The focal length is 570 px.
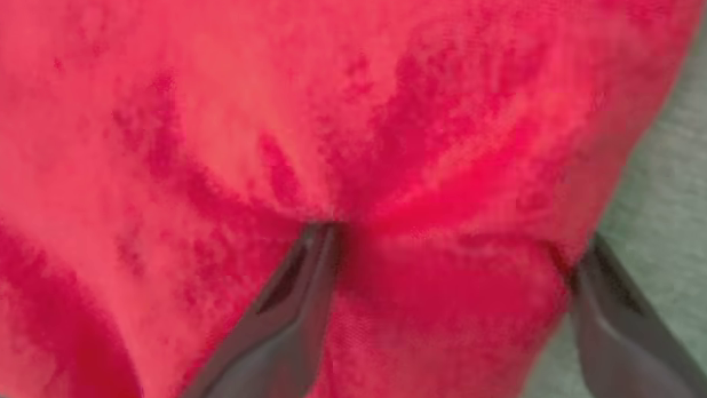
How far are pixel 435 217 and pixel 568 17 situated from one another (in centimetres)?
4.0

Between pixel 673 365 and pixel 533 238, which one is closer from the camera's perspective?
pixel 673 365

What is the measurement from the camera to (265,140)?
4.31 inches

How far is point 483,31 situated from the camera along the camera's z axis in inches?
3.48

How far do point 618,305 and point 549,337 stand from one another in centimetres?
2.3

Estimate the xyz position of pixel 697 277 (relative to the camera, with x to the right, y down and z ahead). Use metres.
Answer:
(0.059, 0.013, 0.088)

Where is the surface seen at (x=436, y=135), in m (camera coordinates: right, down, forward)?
(0.015, -0.011, 0.098)

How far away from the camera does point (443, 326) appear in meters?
0.105

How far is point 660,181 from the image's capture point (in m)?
0.087

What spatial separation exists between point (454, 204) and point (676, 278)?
0.134ft

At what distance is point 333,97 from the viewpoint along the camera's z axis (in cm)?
10.1

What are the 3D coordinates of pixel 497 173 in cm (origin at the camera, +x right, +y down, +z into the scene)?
(2.4, -0.4, 9.2)

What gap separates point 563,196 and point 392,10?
0.134ft

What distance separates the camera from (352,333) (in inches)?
4.41

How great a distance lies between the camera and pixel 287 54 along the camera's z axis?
0.334 ft

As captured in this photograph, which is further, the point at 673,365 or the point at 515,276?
the point at 515,276

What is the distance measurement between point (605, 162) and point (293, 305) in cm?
5.4

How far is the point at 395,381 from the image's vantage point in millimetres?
113

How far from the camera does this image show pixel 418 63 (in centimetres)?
9.3
